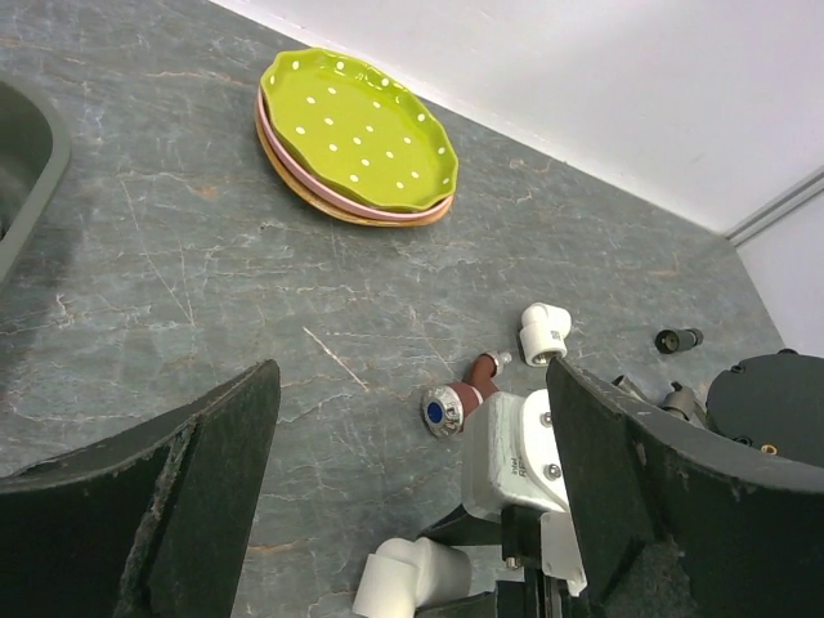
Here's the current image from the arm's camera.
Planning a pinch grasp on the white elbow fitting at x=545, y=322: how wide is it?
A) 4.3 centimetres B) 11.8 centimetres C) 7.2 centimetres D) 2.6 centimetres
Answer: A)
